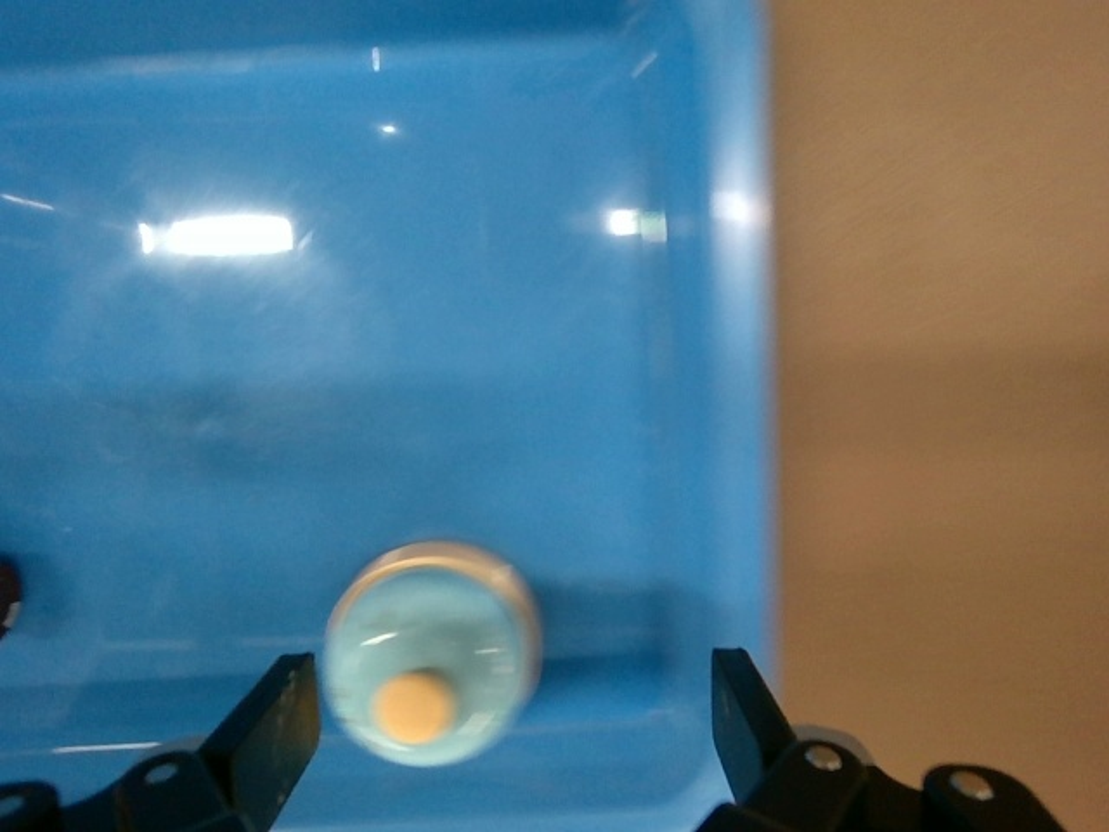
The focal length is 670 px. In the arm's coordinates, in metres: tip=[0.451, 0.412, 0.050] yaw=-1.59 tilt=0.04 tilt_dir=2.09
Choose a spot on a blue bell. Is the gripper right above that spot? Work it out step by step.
Blue bell: at (432, 656)
Where the gripper would land: (527, 587)
Gap right in the picture ~ -0.024 m
Gap up in the picture ~ -0.008 m
Picture right, in the arm's axes = (cos(yaw), sin(yaw)) = (cos(-1.59), sin(-1.59)) = (-0.019, -1.000)
Picture up, in the arm's axes = (-sin(yaw), cos(yaw)) = (1.000, -0.019)
Move = gap right * picture right + gap up * picture up = -0.024 * (-0.019, -1.000) + (-0.008) * (1.000, -0.019) = (-0.008, 0.024) m
Goal = tip + move = (0.451, 0.412) + (-0.008, 0.024) = (0.443, 0.436) m
Length of the move = sqrt((-0.008)**2 + 0.024**2) = 0.025 m
Lined up (within 0.02 m)? 0.025 >= 0.02, so no
